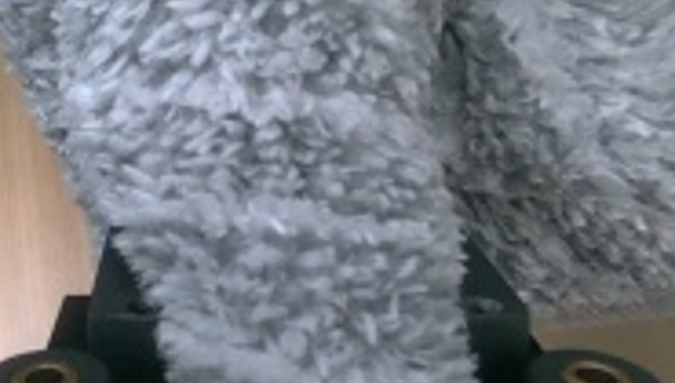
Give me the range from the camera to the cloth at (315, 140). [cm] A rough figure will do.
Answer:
about 7 centimetres
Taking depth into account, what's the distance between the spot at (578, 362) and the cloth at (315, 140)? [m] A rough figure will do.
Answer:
about 0.03 metres
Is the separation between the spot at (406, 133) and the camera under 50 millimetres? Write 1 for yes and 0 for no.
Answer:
0
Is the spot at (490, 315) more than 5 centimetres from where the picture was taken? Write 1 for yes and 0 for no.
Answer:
1
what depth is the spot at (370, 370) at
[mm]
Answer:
about 72 millimetres
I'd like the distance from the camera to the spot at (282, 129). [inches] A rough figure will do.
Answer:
about 3 inches
